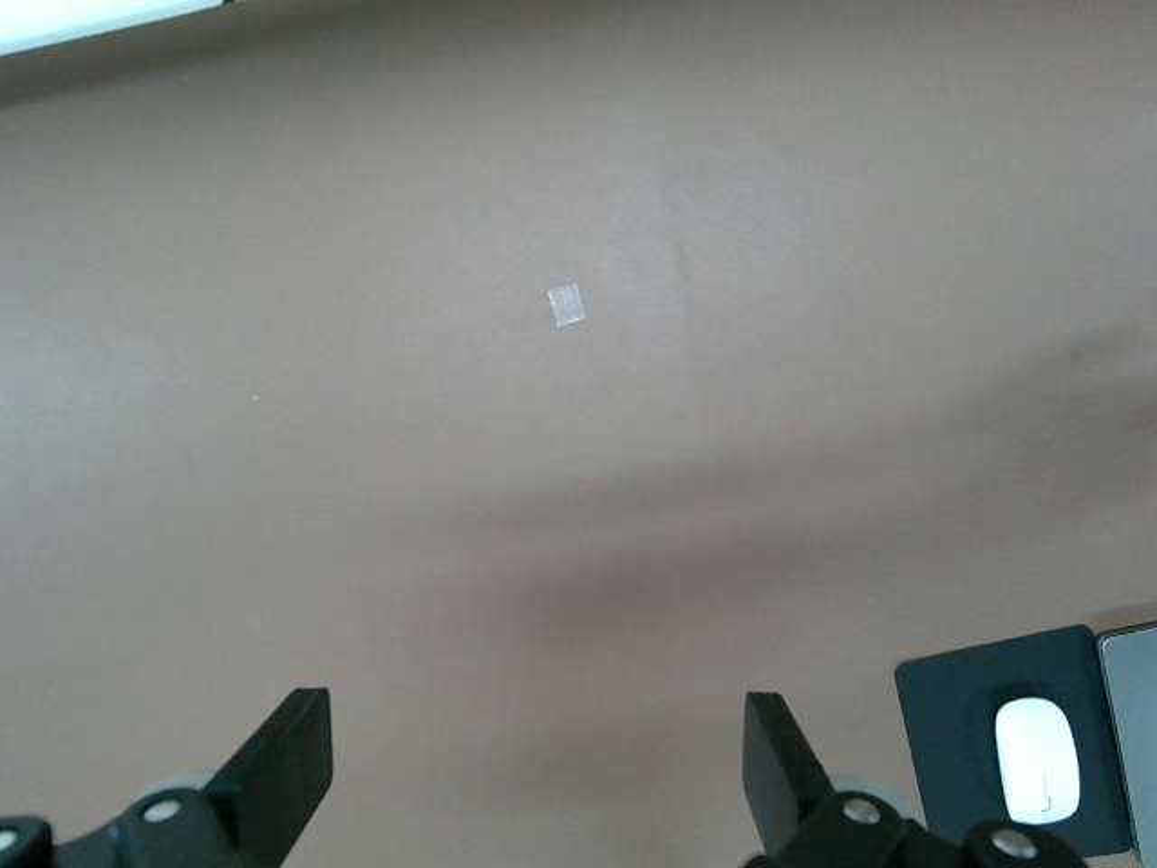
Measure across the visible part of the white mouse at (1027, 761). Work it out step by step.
Real span ~ 6.2 cm
Edge pixels: (998, 765), (1075, 755)
Span in the image = sqrt((1075 - 998)**2 + (765 - 755)**2) = 78 px
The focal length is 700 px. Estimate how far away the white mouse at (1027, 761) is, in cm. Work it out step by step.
Depth = focal length * real span / span in the image = 700 * 6.2 / 78 = 55.6 cm
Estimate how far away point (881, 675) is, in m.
0.592
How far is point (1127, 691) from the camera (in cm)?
57.3
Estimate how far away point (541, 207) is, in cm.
56.1
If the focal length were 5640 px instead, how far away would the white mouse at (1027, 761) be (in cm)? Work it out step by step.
Depth = focal length * real span / span in the image = 5640 * 6.2 / 78 = 448.3 cm
